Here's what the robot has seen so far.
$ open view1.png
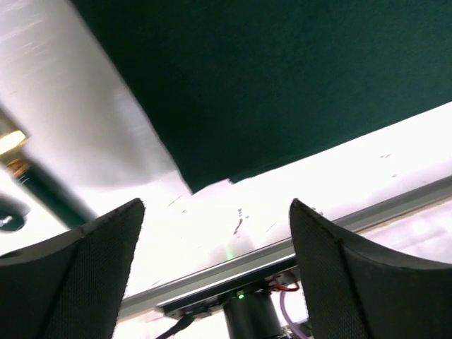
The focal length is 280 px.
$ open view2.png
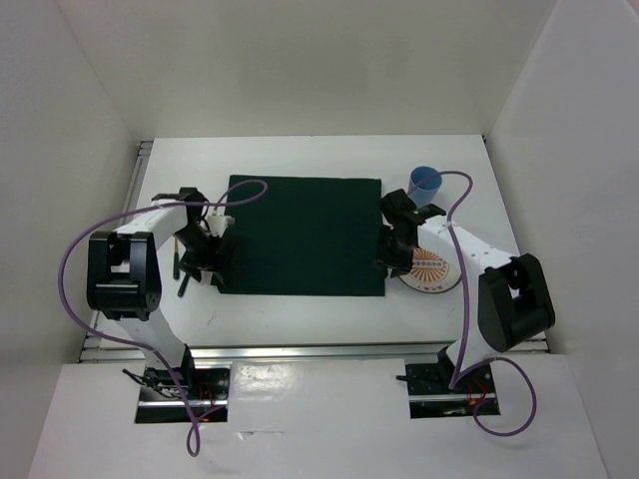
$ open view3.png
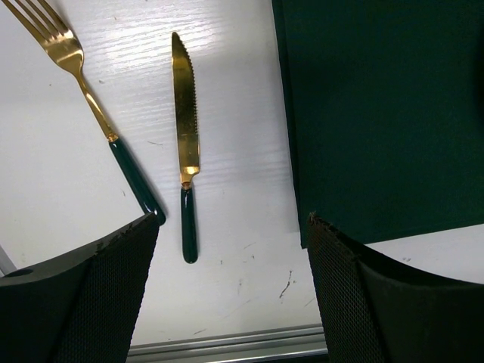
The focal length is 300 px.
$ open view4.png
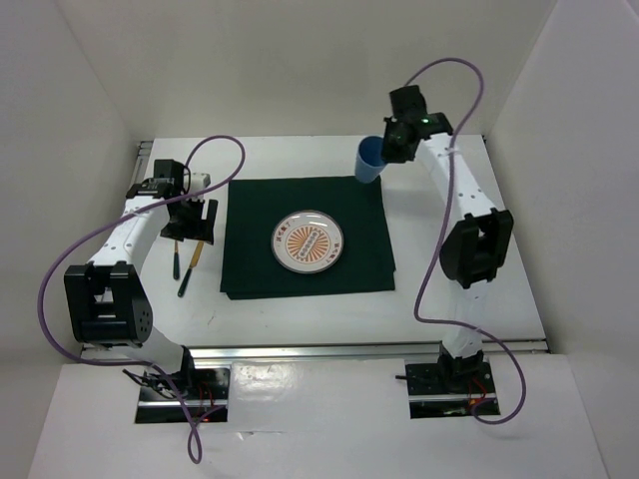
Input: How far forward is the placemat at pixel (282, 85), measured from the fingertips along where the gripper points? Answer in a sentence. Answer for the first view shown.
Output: The fingertips would draw even with the placemat at pixel (282, 85) after a forward move of 28 mm.
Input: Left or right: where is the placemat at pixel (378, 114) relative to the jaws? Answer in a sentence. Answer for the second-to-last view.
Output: Relative to the end effector, the placemat at pixel (378, 114) falls on the right.
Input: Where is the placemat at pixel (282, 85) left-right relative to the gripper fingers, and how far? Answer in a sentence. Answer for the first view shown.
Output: The arm's lateral step to align the jaws with the placemat at pixel (282, 85) is 32 mm to the right.
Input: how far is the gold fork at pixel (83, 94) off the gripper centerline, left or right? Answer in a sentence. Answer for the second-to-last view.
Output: The TCP must translate sideways to align with the gold fork at pixel (83, 94), by 110 mm to the left.
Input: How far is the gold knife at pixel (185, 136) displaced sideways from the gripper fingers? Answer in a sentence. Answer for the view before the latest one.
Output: To line the gripper up with the gold knife at pixel (185, 136), it needs to move 38 mm to the left.
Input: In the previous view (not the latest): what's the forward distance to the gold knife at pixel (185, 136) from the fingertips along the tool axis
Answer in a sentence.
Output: Depth-wise, along the approach, the gold knife at pixel (185, 136) lies in front of the fingers by 91 mm.
